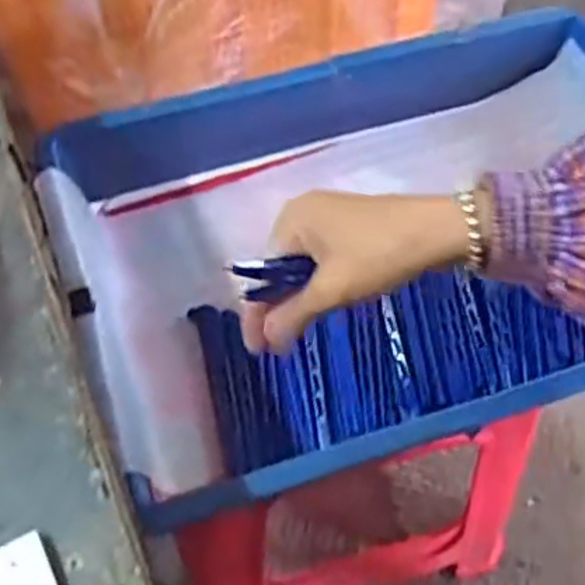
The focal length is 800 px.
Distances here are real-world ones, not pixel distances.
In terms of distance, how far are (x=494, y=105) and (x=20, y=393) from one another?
43.5 cm

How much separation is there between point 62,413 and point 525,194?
0.23 metres

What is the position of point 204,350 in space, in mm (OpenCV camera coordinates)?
(-60, 39, 552)

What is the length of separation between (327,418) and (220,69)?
1.476 feet

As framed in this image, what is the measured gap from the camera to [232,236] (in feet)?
1.92

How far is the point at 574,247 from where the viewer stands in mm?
362

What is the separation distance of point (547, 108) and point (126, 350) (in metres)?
0.38

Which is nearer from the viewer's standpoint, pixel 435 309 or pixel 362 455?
pixel 362 455

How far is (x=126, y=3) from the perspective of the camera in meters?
0.71

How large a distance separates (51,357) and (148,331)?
0.549 feet

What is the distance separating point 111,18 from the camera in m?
0.71

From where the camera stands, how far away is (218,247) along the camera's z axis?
58.1 cm

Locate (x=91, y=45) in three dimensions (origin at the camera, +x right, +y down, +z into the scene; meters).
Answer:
(-0.178, -0.219, 0.711)

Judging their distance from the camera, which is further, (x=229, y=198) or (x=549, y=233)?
(x=229, y=198)

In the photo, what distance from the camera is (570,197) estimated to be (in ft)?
1.18

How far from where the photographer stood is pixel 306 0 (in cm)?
81.4

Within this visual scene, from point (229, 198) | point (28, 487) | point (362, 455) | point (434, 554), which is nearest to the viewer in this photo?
point (28, 487)

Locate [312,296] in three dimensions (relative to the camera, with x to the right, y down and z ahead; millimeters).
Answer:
(10, 2, 403)

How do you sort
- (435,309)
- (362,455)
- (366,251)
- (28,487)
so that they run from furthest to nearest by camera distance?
(435,309) > (362,455) > (366,251) > (28,487)

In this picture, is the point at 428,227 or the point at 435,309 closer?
the point at 428,227

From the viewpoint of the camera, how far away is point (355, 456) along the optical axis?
1.464ft

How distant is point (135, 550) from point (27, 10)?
20.22 inches

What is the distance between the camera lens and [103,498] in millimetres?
347
